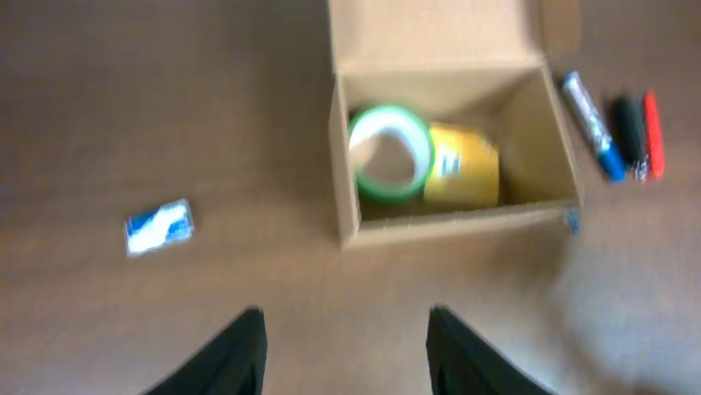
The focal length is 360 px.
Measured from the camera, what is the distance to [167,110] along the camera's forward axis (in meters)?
0.374

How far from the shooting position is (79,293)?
1.056ft

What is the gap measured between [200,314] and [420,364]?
0.213 m

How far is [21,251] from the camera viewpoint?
1.066ft

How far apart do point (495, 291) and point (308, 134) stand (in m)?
0.256

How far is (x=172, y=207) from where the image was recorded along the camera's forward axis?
0.336 metres

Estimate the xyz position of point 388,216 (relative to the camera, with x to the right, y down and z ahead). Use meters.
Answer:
(0.038, 0.019, 0.370)

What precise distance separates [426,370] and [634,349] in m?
0.226

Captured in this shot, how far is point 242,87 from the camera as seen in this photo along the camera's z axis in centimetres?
39.0

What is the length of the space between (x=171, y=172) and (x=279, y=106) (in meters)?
0.131

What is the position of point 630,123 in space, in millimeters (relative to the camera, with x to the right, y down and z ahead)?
(330, -89, 417)

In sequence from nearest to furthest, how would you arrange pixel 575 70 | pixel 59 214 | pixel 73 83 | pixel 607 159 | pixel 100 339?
pixel 100 339 → pixel 59 214 → pixel 73 83 → pixel 607 159 → pixel 575 70

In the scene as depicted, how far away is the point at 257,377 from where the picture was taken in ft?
0.284

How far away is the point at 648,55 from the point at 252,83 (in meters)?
0.513

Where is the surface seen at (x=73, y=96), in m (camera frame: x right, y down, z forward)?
(-0.290, -0.107, 0.366)

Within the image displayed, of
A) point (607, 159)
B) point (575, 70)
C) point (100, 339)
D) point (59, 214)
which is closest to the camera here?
point (100, 339)

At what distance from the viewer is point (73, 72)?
372 millimetres

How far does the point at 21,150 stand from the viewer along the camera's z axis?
0.347m

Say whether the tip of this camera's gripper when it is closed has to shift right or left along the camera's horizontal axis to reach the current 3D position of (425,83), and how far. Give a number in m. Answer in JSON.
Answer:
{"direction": "right", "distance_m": 0.068}

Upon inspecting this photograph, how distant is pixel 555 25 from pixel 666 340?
34.6 centimetres

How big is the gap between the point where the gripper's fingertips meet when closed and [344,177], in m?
0.203

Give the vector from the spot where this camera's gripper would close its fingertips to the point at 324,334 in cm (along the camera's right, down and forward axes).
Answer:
(-2.5, 9.5, 24.2)

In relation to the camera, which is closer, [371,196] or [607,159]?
[371,196]

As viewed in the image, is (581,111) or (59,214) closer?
(59,214)

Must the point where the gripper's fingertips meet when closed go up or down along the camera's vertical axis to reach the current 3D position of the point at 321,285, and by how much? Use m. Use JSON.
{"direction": "down", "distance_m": 0.052}

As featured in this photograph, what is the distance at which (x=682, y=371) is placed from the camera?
367 millimetres
